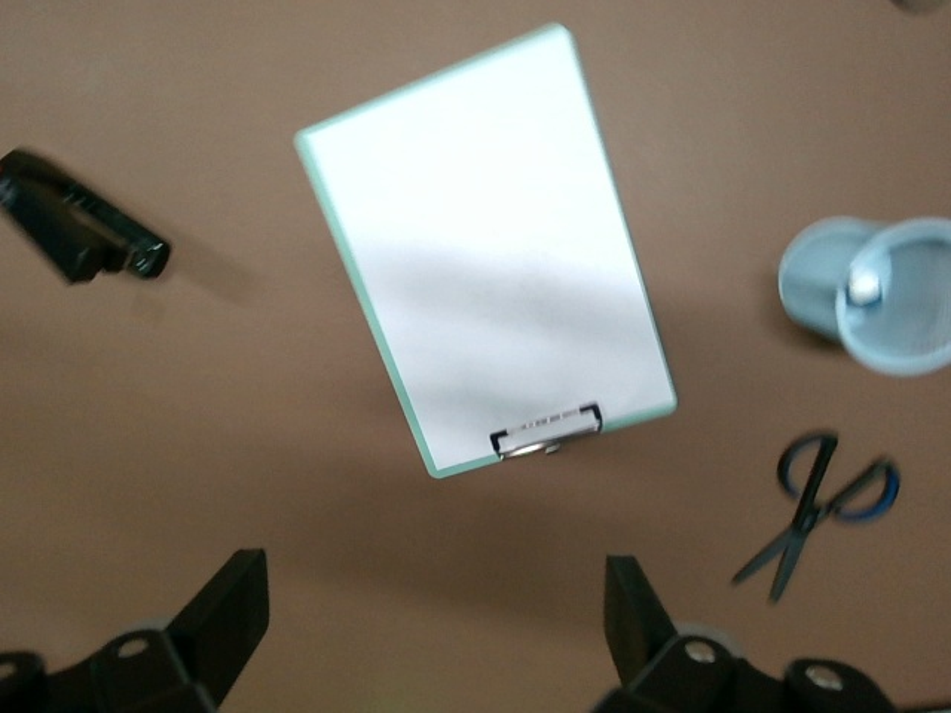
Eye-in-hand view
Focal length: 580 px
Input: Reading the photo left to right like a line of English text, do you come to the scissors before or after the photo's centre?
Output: After
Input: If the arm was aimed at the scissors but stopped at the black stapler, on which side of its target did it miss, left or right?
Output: Left
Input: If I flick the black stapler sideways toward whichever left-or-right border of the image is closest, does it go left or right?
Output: Left
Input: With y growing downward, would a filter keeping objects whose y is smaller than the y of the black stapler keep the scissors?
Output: No
